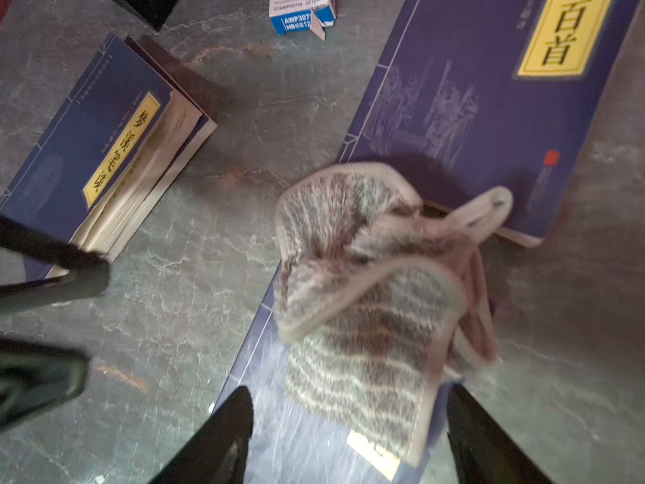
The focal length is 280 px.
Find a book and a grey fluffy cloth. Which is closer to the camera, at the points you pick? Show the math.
Book: pixel (483, 92), depth ≈ 16.6 cm
Grey fluffy cloth: pixel (384, 314), depth ≈ 13.5 cm
Compare the depths: 13.5 < 16.6
Answer: grey fluffy cloth
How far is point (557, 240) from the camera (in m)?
0.161
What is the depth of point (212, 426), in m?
0.076
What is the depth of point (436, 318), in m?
0.128
